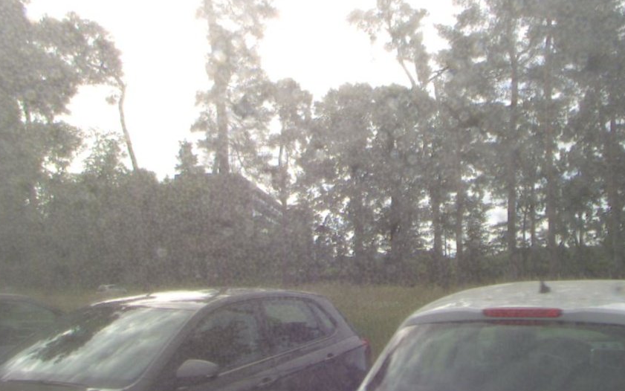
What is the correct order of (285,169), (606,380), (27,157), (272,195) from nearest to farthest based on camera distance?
(606,380) → (27,157) → (285,169) → (272,195)

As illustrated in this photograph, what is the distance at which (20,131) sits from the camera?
31.1 metres

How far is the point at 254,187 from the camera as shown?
61241mm

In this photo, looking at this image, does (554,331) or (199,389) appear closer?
(554,331)

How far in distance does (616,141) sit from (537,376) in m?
44.2

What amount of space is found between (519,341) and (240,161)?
2368 inches

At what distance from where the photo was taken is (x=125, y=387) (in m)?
3.89

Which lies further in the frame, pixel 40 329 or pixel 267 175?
pixel 267 175

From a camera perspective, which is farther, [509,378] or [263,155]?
[263,155]

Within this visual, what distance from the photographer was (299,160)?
55.5 m

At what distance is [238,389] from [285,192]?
50261 mm

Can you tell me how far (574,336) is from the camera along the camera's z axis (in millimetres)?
2673

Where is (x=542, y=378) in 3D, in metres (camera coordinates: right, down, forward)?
(0.86, 0.66, 2.65)

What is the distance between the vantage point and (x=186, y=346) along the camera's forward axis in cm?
437

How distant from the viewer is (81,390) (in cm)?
386

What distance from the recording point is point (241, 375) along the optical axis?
14.8 ft

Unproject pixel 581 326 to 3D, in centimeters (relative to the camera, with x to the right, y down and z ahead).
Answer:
(101, 48, 270)

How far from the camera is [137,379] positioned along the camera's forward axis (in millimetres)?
4056

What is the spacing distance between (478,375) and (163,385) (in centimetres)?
192

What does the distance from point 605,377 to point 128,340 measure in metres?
4.02

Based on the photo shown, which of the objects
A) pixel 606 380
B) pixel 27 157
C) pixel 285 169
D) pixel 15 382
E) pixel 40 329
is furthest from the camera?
pixel 285 169

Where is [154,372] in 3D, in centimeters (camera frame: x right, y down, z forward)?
(-90, 97, 409)

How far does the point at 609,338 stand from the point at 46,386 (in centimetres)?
309
